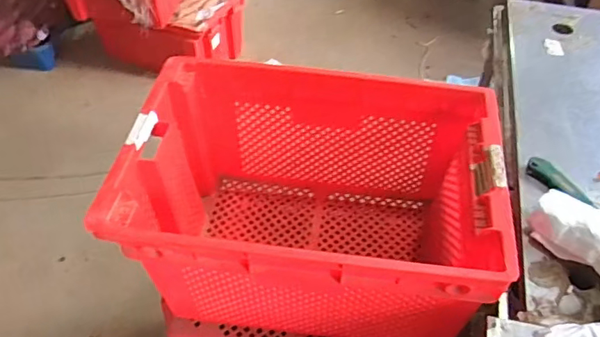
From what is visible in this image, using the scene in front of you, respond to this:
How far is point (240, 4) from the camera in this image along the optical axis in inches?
91.58

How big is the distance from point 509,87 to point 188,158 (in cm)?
72.1

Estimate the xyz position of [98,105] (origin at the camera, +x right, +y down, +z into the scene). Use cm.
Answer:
(-86.0, -26.6, 226.7)

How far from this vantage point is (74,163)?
6.805 feet

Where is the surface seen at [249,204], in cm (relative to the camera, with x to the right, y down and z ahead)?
(-11.2, 8.4, 116.8)

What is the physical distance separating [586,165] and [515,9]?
0.50 metres

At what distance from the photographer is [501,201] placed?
2.513 ft

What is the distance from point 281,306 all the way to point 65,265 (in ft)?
3.51

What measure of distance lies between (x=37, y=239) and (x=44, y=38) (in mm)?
927

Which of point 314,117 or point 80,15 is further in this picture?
point 80,15

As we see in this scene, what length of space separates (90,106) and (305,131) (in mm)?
1491

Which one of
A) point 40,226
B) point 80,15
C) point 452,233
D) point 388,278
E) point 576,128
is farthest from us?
point 80,15

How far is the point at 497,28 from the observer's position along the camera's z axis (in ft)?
4.36

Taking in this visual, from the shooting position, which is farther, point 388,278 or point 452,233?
point 452,233

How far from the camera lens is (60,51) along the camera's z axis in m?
2.61

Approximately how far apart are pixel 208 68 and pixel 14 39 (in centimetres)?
156.4

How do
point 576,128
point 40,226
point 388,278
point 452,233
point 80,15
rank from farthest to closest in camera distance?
1. point 80,15
2. point 40,226
3. point 576,128
4. point 452,233
5. point 388,278

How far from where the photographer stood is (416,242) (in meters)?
1.09

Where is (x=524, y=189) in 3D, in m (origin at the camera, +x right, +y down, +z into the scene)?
(0.410, 0.039, 0.924)

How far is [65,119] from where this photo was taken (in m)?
2.23

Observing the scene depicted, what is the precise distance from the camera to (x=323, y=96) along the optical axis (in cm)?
103.1

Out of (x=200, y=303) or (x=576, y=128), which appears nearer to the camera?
(x=200, y=303)

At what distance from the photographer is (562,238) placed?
0.82m
